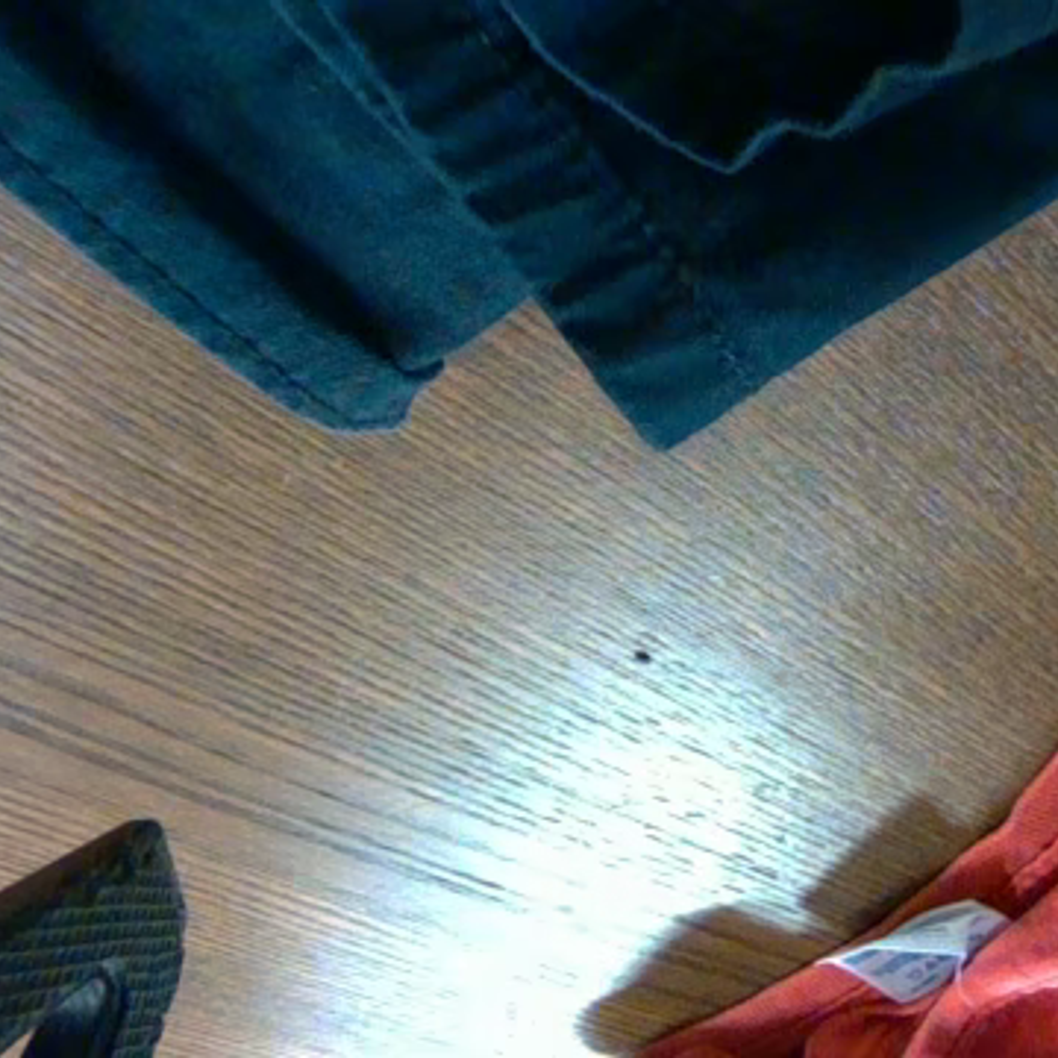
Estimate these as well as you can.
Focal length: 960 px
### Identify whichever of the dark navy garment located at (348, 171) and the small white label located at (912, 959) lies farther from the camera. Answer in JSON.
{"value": "small white label"}

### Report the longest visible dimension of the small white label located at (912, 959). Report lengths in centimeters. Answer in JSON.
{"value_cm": 3.4}

